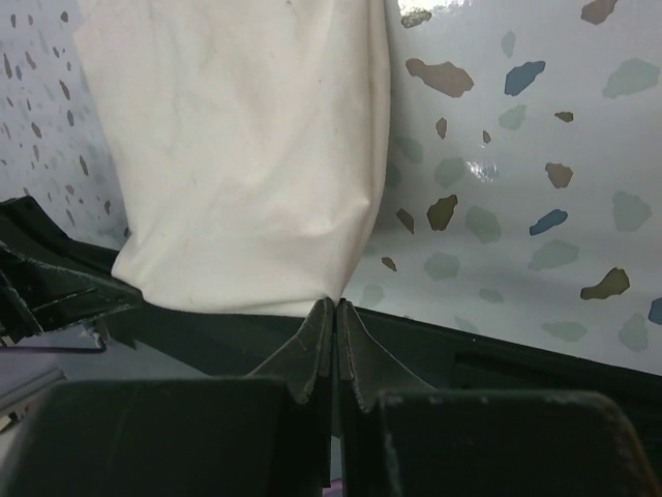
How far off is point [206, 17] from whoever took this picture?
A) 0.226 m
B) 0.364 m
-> A
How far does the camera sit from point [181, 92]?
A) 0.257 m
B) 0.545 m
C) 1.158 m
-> A
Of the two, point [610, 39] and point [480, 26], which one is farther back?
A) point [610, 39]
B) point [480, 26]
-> B
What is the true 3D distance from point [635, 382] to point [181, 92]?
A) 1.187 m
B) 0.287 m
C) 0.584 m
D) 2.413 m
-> B
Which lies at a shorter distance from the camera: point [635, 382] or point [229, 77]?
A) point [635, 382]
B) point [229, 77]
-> A
